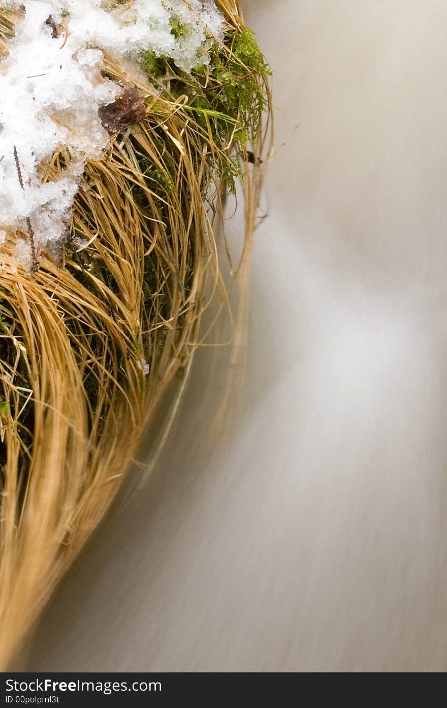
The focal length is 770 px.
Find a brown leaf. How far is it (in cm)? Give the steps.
Pixel: (123, 111)
Edges: (102, 124), (142, 97)
Apparent size = √((142 − 102)² + (124 − 97)²) = 48 px
True size ≈ 3.7 cm
Distance = focal length × true size / apparent size = 770 × 3.7 / 48 = 59.4 cm
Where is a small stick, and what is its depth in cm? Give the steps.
Pixel: (28, 220)
Edges: (14, 145), (37, 271)
Apparent size = √((37 − 14)² + (271 − 145)²) = 128 px
True size ≈ 9.7 cm
Distance = focal length × true size / apparent size = 770 × 9.7 / 128 = 58.4 cm
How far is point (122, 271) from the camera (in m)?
0.613
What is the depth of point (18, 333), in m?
0.580
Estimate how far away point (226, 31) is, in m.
0.671
